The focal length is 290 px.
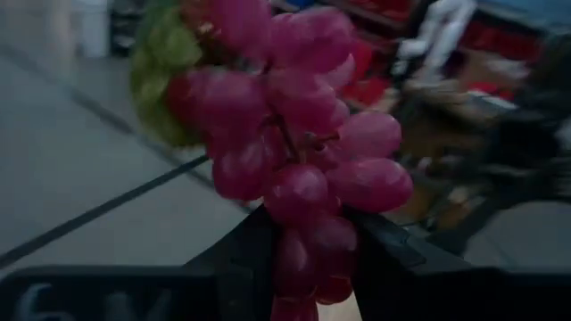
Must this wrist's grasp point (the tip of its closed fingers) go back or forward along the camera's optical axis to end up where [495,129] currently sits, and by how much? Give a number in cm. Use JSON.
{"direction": "forward", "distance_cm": 32.4}

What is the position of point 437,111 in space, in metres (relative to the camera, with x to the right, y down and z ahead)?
(1.183, -0.414, 2.262)

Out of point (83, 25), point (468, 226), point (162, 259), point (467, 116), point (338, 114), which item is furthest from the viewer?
point (83, 25)

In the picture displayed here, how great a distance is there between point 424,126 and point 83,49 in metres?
3.809

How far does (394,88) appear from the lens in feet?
7.882

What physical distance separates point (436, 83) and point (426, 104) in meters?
0.189

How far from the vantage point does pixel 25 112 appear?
2.226 m

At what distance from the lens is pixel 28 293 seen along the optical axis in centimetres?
3.5

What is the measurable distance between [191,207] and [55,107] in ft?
5.174

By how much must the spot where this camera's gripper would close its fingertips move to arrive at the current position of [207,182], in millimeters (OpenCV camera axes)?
(-615, 124, 2072)

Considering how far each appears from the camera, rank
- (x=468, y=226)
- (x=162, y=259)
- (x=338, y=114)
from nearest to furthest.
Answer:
(x=338, y=114), (x=468, y=226), (x=162, y=259)

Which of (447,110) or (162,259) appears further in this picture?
(447,110)

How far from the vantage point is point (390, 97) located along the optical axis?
2463 mm

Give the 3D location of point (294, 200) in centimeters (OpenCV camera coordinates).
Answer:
(0.2, 1.1, 8.3)

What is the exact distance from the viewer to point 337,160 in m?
0.099

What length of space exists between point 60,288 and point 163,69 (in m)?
0.077

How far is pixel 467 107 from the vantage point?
2.023 metres

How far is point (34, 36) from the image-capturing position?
3350mm

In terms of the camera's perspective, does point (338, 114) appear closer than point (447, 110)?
Yes

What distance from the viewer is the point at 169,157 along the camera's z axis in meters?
2.301

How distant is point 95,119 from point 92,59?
1407 millimetres

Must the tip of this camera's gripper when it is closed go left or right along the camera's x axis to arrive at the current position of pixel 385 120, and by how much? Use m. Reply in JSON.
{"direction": "right", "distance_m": 0.024}

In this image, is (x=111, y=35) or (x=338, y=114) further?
(x=111, y=35)

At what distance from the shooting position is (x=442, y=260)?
61 millimetres

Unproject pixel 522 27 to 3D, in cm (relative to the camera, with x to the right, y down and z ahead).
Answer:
(290.8, -168.8, 353.5)

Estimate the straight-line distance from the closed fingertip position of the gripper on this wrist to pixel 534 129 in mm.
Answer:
459
